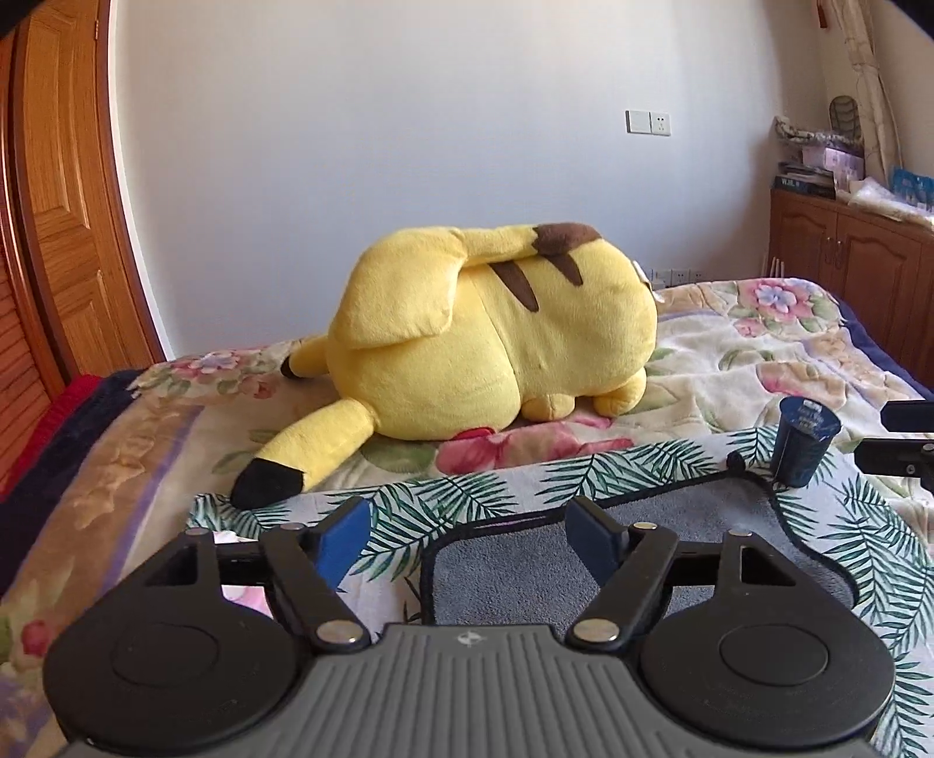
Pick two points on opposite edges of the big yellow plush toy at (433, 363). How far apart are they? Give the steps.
True size ≈ 22.2 cm
Endpoints: (399, 231), (452, 436)
Apparent size = √((452 - 399)² + (436 - 231)²) = 212 px
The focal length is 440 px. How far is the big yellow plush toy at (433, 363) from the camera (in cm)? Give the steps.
Distance from the camera = focal length · true size / apparent size = 440 · 22.2 / 212 = 46.1 cm
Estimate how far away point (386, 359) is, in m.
0.416
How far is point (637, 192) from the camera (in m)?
1.294
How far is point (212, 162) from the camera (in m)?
1.110
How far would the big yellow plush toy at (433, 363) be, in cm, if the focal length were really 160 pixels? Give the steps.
Distance from the camera = focal length · true size / apparent size = 160 · 22.2 / 212 = 16.8 cm
